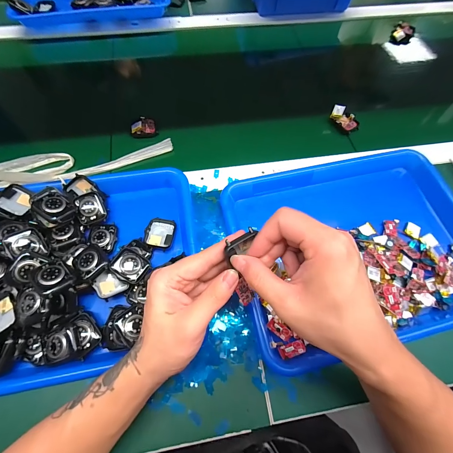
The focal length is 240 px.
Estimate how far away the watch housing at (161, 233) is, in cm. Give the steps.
Opposite edges: (144, 233), (174, 233)
True span ≈ 4.2 cm
Apparent span = 174 - 144 = 30 px
Depth = focal length × true span / apparent span = 240 × 4.2 / 30 = 33.6 cm
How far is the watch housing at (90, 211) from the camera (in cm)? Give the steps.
Opposite edges: (86, 193), (95, 224)
True span ≈ 4.3 cm
Apparent span = √((95 - 86)² + (224 - 193)²) = 32 px
Depth = focal length × true span / apparent span = 240 × 4.3 / 32 = 32.2 cm
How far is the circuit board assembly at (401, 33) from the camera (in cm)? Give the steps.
Opposite edges: (407, 22), (394, 44)
True span ≈ 5.9 cm
Apparent span = √((407 - 394)² + (44 - 22)²) = 26 px
Depth = focal length × true span / apparent span = 240 × 5.9 / 26 = 54.5 cm
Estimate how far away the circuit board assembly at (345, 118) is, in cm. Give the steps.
Opposite edges: (334, 105), (358, 129)
True span ≈ 6.1 cm
Apparent span = √((358 - 334)² + (129 - 105)²) = 34 px
Depth = focal length × true span / apparent span = 240 × 6.1 / 34 = 43.1 cm
